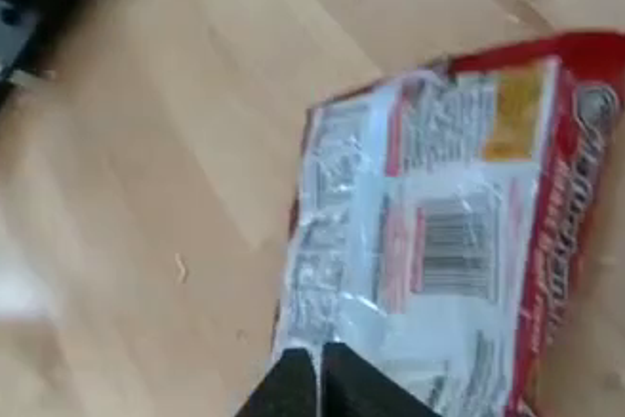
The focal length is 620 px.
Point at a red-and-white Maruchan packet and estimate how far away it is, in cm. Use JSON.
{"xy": [454, 164], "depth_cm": 19.6}
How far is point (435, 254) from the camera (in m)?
0.20
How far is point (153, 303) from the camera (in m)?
0.32
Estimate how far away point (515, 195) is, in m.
0.18
